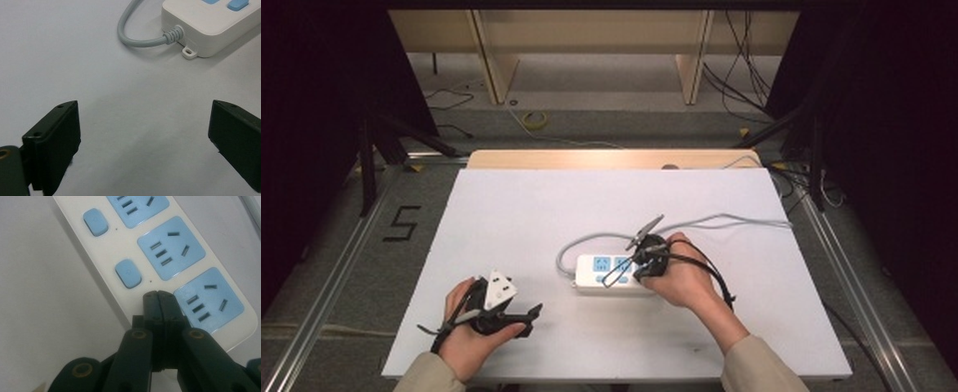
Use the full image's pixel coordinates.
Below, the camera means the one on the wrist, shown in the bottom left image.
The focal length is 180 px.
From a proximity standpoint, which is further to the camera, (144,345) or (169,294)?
(169,294)

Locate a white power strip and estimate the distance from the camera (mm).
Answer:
(103, 261), 116 mm

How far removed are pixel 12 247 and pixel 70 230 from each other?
1.98 inches

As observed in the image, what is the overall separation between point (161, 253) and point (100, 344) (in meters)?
0.082

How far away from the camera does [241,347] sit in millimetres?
130

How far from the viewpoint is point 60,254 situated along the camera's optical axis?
0.490 feet

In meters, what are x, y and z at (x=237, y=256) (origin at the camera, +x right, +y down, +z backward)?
(0.088, -0.031, -0.140)

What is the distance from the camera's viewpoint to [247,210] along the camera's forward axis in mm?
144

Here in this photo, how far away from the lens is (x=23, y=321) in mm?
144

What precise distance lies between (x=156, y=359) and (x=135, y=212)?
0.305ft

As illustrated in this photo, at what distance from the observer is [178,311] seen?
3.10 inches

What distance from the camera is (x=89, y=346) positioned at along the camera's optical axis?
0.138 m

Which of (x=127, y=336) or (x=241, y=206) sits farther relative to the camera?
(x=241, y=206)

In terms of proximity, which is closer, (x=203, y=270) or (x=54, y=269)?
(x=203, y=270)

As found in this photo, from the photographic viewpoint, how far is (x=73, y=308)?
0.143 metres

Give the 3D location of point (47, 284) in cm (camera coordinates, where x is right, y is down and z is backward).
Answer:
(-6.6, -0.8, -14.6)

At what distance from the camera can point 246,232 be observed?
14.2 centimetres
